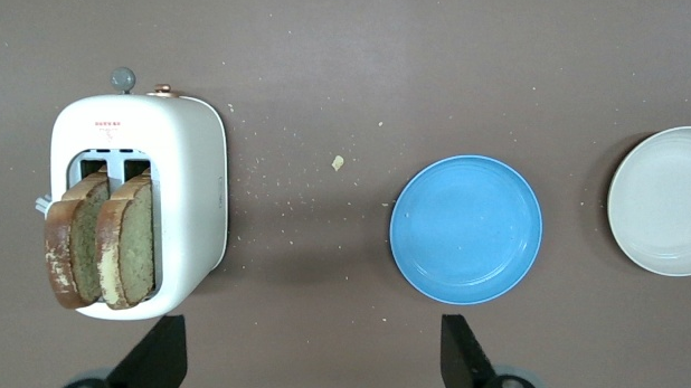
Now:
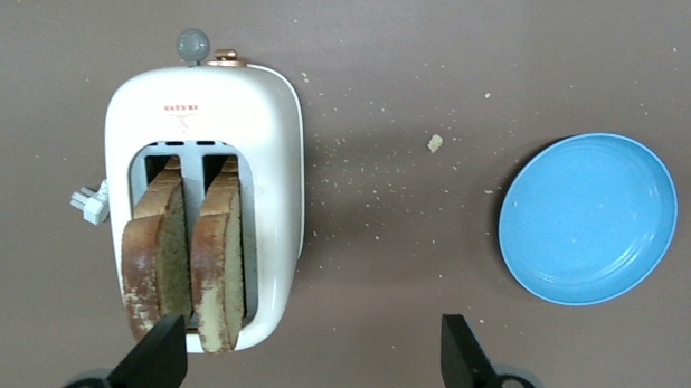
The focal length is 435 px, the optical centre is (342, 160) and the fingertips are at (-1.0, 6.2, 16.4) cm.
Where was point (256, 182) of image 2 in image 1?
[162, 181]
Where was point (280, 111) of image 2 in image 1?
[187, 128]
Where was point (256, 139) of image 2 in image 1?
[164, 148]
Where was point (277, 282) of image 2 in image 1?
[181, 262]
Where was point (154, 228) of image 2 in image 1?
[73, 207]
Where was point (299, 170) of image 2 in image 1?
[219, 181]
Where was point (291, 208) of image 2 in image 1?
[195, 203]
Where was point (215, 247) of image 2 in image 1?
[114, 220]
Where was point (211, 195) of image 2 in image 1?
[123, 187]
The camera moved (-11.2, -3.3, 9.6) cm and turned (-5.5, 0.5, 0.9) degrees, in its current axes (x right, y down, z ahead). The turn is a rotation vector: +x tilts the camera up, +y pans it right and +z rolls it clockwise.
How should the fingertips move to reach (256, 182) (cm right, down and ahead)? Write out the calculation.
Same point in image 1: (162, 181)
Lens distortion: small
With the camera's turn undone = (162, 181) rotated by (5.5, -0.5, -0.9) degrees = (158, 142)
Parallax in x = 158 - 256 = -98 px
Pixels from centre = 158 - 342 = -184 px
Depth = (focal length * move right - pixels from centre * move ahead) / parallax = (435 * (-11.2) - (-184) * 9.6) / (-98) = (-4872 - (-1766.4)) / (-98) = -3105.6 / (-98) = 31.7 cm
Right of the camera = (x - centre x) * depth / focal length = (256 - 342) * 31.7 / 435 = -6.3 cm
Down from the camera = (y - centre y) * depth / focal length = (182 - 160) * 31.7 / 435 = 1.6 cm
From the fingertips = (right, down, depth) - fingertips = (-6.3, 1.6, 31.7) - (-1.0, 6.2, 16.4) = (-5.3, -4.6, 15.3) cm
Is that point where the fingertips would close? no
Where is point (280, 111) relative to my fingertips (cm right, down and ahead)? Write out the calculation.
Same point in image 1: (187, 128)
Lens distortion: small
With the camera's turn undone = (187, 128) rotated by (5.5, -0.5, -0.9) degrees = (180, 88)
Parallax in x = 180 - 280 = -100 px
Pixels from centre = 180 - 342 = -162 px
Depth = (focal length * move right - pixels from centre * move ahead) / parallax = (435 * (-11.2) - (-162) * 9.6) / (-100) = (-4872 - (-1555.2)) / (-100) = -3316.8 / (-100) = 33.2 cm
Right of the camera = (x - centre x) * depth / focal length = (280 - 342) * 33.2 / 435 = -4.7 cm
Down from the camera = (y - centre y) * depth / focal length = (111 - 160) * 33.2 / 435 = -3.7 cm
From the fingertips = (right, down, depth) - fingertips = (-4.7, -3.7, 33.2) - (-1.0, 6.2, 16.4) = (-3.7, -9.9, 16.8) cm
Is that point where the fingertips would close? no
